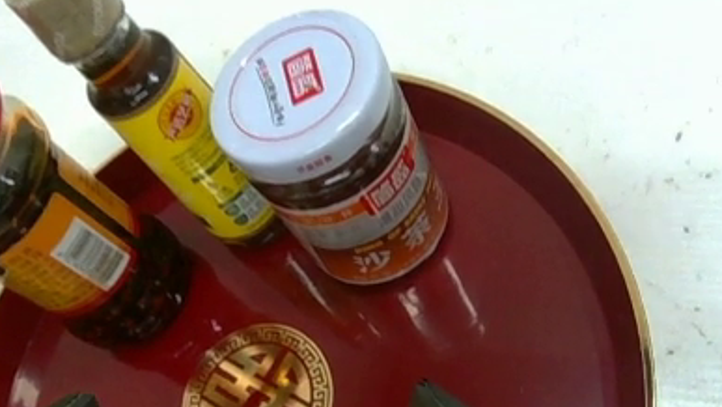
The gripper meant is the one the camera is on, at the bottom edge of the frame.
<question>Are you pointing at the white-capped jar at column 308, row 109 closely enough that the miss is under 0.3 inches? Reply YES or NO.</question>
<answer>NO</answer>
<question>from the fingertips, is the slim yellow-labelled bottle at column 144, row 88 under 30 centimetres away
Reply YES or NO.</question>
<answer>YES</answer>
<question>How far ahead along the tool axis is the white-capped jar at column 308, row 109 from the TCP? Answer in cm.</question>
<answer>11.5 centimetres</answer>
